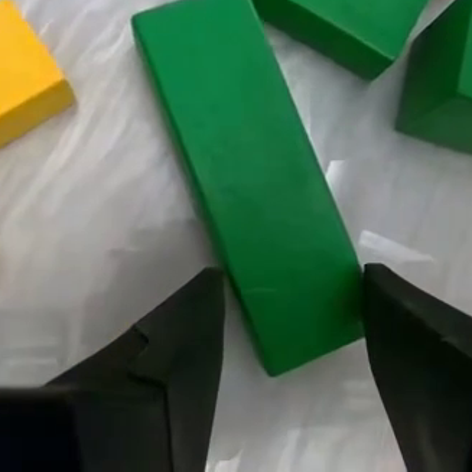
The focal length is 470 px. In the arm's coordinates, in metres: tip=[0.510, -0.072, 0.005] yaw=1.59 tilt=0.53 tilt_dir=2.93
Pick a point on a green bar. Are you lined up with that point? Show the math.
Green bar: at (248, 198)
Going straight down, the gripper lands at: (285, 290)
Error right in the image ≈ -0.010 m
Error up in the image ≈ 0.021 m
Image right, in the arm's axes = (cos(yaw), sin(yaw)) = (cos(1.59), sin(1.59)) = (-0.019, 1.000)
Image up, in the arm's axes = (-sin(yaw), cos(yaw)) = (-1.000, -0.019)
Move = error right × image right + error up × image up = -0.010 × (-0.019, 1.000) + 0.021 × (-1.000, -0.019) = (-0.021, -0.010) m
New position = tip + move = (0.510, -0.072) + (-0.021, -0.010) = (0.489, -0.082) m
Distance to move = √((-0.021)² + (-0.010)²) = 0.023 m
Lined up (within 0.02 m)? 0.023 ≥ 0.02, so no
